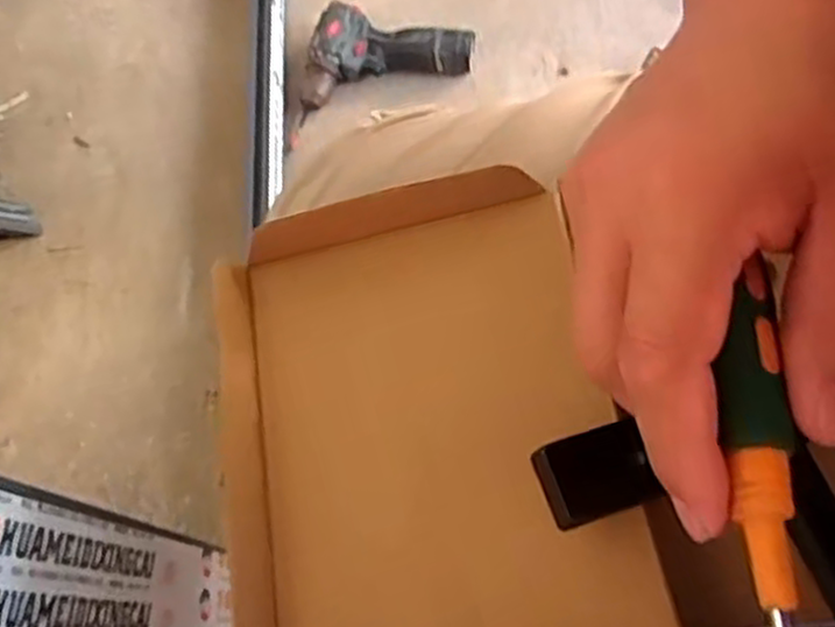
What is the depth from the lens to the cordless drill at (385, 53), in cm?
106.2
